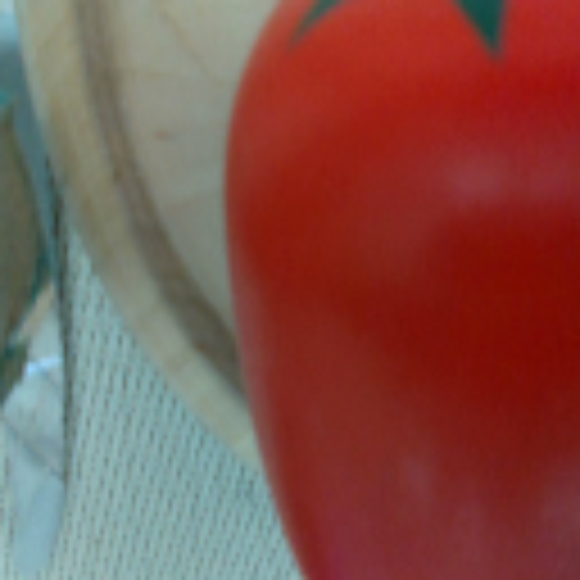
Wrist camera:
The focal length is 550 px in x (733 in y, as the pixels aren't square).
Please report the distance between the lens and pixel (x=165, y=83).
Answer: 9.0 cm
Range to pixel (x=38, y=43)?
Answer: 8.4 cm
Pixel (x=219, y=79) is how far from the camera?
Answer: 9.0 cm
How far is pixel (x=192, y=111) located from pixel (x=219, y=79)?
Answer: 0.6 cm
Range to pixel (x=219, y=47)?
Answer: 8.8 cm
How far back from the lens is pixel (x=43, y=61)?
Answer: 8.5 cm
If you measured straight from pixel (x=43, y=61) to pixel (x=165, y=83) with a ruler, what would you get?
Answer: 1.8 cm
